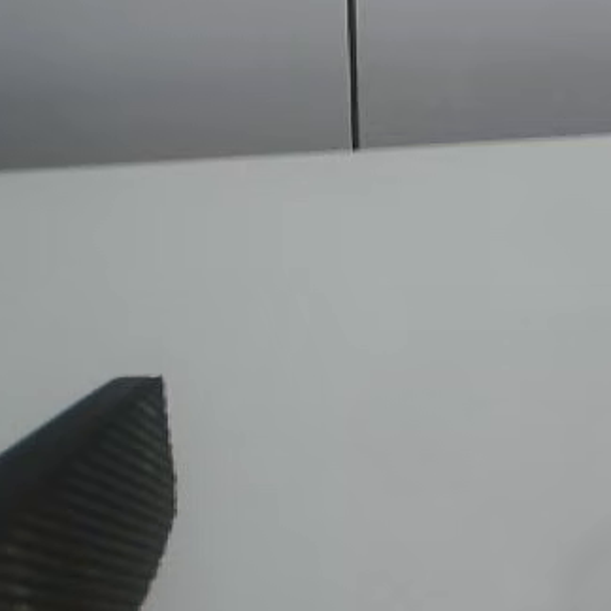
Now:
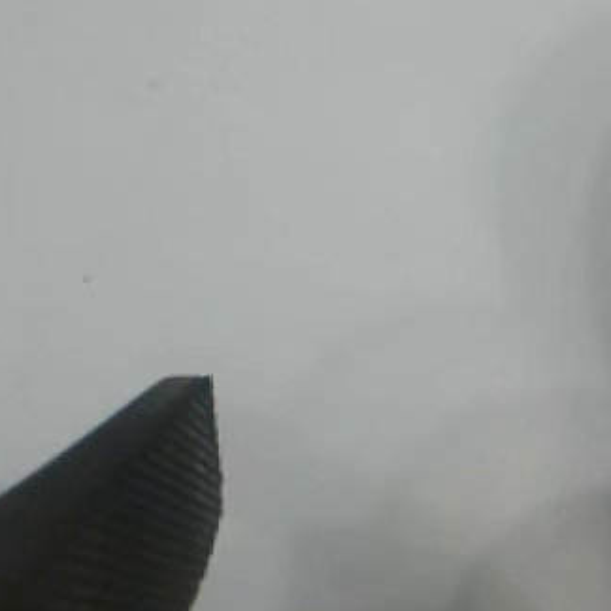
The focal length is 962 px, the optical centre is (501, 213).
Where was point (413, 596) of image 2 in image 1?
out of view
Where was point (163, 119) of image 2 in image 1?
[588, 353]
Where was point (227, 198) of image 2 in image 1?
out of view
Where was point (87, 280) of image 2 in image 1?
[533, 450]
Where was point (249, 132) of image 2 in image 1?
out of view
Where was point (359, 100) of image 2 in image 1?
out of view
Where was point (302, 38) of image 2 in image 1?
out of view
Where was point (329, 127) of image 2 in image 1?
out of view
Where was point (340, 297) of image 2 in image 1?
out of view
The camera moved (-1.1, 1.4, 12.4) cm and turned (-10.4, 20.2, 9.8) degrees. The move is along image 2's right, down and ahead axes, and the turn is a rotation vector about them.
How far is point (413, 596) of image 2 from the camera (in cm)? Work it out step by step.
Match in image 1: out of view, so can't triangulate
Depth by eye ≈ 17.1 cm
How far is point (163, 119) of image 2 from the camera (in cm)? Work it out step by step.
Match in image 1: (588, 353)
Lens distortion: small
With the camera's turn undone = (588, 353) rotated by (10.4, -20.2, -9.8) degrees = (252, 190)
Parallax in x = 252 - 163 = 89 px
Pixels from centre = 252 - 501 = -249 px
Depth = (focal length * move right - pixels from centre * move ahead) / parallax = (962 * (-1.1) - (-249) * 12.4) / 89 = (-1058.2 - (-3087.6)) / 89 = 2029.4 / 89 = 22.8 cm
